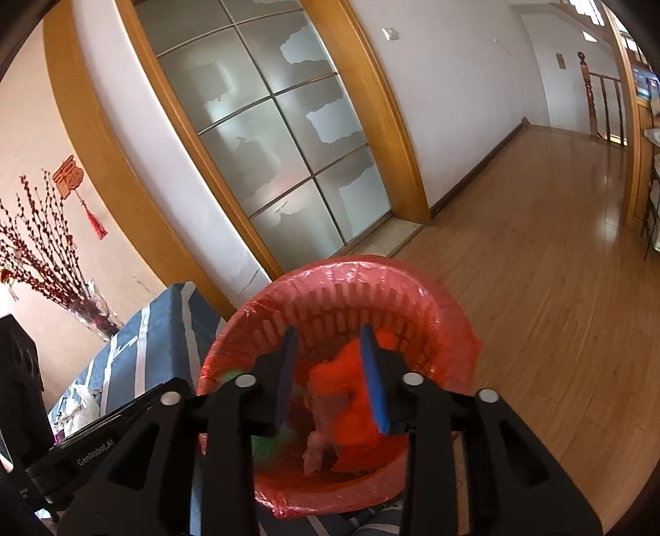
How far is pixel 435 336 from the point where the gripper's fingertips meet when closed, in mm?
125

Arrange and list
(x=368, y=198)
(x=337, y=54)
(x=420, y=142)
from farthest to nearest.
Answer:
1. (x=368, y=198)
2. (x=420, y=142)
3. (x=337, y=54)

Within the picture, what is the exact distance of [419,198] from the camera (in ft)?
4.71

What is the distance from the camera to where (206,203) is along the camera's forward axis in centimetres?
83.8

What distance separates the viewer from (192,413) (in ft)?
0.20

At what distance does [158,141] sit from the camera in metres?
0.66

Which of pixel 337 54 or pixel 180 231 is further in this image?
pixel 337 54

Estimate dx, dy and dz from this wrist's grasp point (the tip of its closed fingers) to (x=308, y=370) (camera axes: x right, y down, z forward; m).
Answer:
(-0.033, 0.123, 0.244)

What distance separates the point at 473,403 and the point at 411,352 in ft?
0.93

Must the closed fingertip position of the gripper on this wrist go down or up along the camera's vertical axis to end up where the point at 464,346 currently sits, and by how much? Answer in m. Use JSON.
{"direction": "down", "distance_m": 0.022}

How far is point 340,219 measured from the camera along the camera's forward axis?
5.089ft

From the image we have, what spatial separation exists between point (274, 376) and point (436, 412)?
0.178 ft

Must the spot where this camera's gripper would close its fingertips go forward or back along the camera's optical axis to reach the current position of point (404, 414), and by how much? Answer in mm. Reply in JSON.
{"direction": "back", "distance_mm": 65}

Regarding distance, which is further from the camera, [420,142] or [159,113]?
[420,142]

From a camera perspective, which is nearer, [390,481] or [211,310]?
[390,481]

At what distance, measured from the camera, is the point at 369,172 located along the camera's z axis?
5.068ft

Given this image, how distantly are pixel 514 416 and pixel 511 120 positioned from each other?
321.6cm

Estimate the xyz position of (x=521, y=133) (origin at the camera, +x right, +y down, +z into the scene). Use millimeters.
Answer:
(2352, -1651, 2113)

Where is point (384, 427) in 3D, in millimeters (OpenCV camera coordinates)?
(16, 47, 63)

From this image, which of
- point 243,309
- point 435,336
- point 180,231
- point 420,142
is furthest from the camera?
point 420,142

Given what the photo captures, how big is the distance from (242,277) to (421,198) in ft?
3.65

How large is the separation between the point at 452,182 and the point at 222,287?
5.249 ft

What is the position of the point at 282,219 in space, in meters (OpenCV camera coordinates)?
(-0.254, -0.261, 1.345)

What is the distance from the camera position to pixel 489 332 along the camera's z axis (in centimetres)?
85.3

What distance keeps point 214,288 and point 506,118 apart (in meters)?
3.00

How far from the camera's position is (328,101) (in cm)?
123.2

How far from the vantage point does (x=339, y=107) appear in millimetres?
1282
